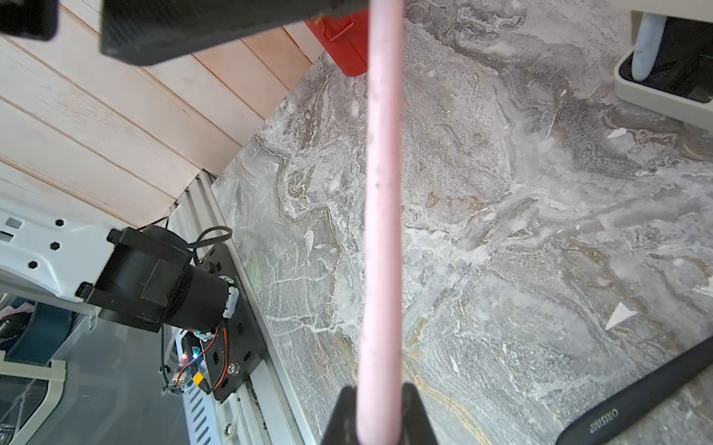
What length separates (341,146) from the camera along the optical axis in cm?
46.8

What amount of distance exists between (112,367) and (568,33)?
2.326ft

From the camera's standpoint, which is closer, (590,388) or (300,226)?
(590,388)

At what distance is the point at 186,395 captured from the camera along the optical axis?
0.429 metres

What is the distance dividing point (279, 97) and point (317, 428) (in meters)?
0.547

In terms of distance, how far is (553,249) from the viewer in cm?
25.6

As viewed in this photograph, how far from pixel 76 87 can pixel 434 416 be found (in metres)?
0.624

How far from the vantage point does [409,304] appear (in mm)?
309

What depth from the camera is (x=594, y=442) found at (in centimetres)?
19.6

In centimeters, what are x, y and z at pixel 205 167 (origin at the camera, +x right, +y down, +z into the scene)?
(-28.0, -9.7, 68.4)

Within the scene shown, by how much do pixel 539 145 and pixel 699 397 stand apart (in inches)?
7.52

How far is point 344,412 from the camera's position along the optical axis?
84 mm

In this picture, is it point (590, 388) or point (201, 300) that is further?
point (201, 300)

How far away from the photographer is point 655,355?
198mm

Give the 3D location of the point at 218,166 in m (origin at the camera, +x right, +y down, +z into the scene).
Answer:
(-0.260, -0.102, 0.695)

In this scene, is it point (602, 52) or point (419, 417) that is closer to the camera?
point (419, 417)

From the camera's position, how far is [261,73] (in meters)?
0.647

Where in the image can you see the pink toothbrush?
(383, 166)
